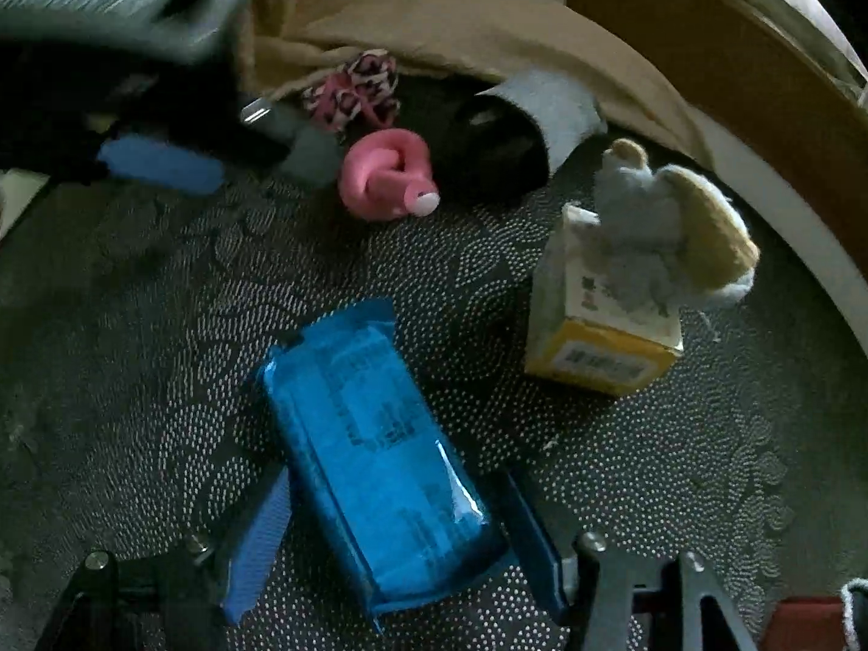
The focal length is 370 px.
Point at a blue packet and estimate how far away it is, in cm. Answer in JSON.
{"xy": [407, 525], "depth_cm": 9.8}
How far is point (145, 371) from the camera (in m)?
0.144
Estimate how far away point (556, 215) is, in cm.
16.7
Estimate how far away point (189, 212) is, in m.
0.183
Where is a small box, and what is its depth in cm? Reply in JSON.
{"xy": [586, 341], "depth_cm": 10.3}
